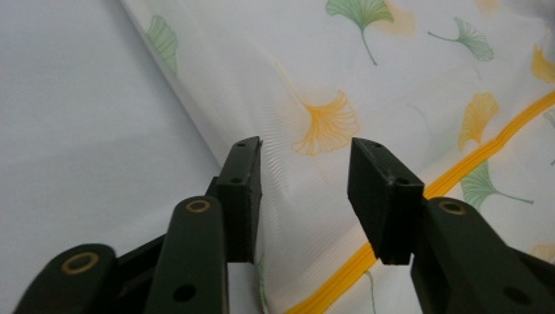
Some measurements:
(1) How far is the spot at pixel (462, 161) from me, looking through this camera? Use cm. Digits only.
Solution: 20.9
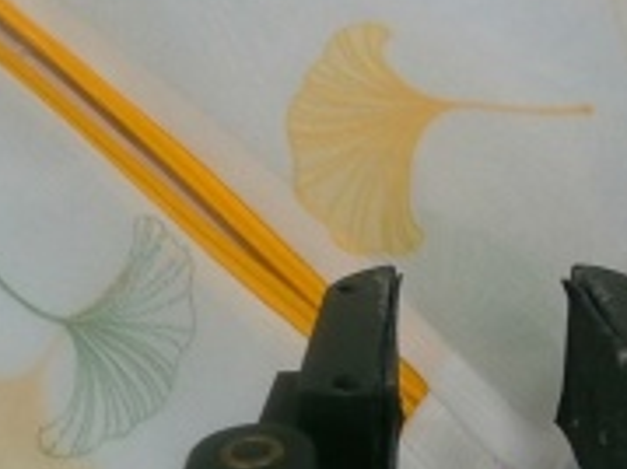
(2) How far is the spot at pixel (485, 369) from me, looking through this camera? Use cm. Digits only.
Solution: 13.6
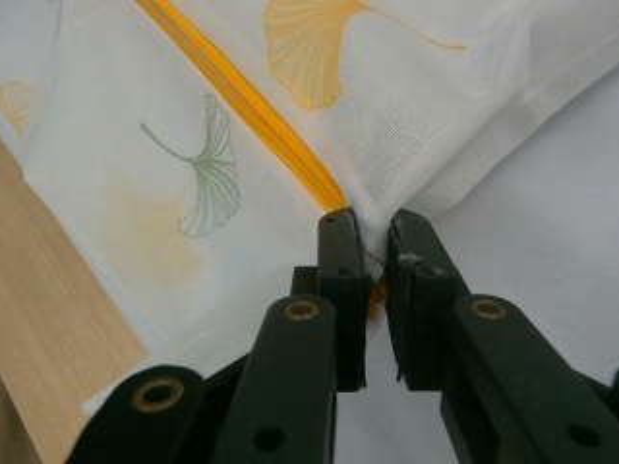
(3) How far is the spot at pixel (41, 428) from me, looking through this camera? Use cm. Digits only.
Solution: 19.3
